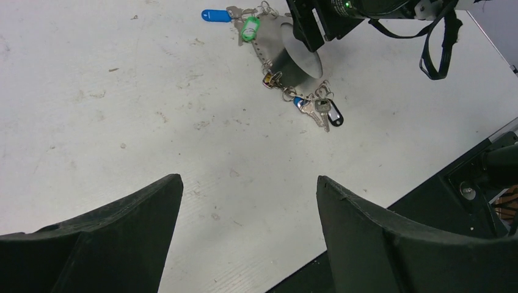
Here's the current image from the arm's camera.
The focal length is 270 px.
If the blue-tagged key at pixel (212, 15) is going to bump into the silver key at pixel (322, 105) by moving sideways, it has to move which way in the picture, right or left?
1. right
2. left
1

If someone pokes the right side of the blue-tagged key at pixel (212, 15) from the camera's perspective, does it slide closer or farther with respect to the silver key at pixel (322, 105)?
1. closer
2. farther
2

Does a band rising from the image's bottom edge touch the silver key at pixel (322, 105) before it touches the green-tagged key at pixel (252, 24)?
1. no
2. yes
2

